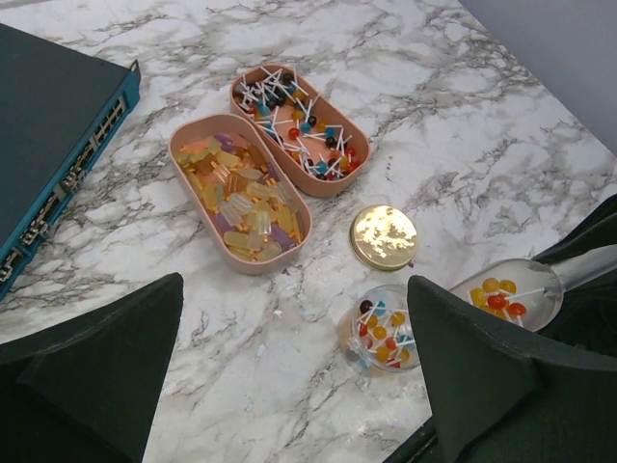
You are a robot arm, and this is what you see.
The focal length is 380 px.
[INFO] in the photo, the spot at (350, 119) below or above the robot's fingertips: above
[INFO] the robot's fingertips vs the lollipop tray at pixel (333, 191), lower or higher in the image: lower
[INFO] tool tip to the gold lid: 0.318 meters
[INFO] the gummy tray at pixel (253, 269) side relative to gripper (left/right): left
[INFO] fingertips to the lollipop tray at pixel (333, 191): 0.315 meters
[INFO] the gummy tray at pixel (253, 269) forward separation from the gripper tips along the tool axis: 0.143 meters
